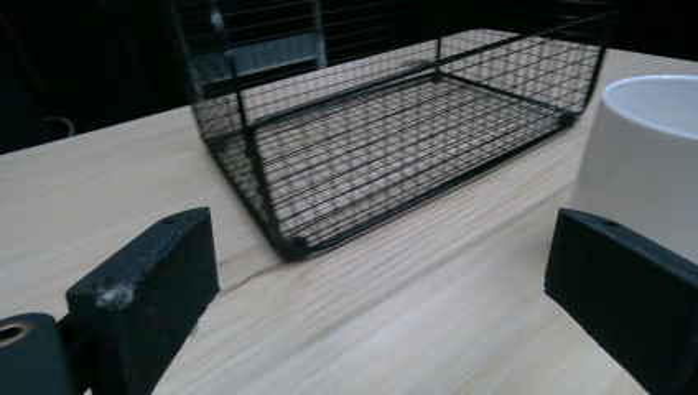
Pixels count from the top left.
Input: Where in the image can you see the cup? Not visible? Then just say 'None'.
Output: (x=642, y=157)
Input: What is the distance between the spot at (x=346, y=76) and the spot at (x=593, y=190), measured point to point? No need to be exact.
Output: ~42 cm
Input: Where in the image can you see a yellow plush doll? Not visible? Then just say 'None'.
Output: None
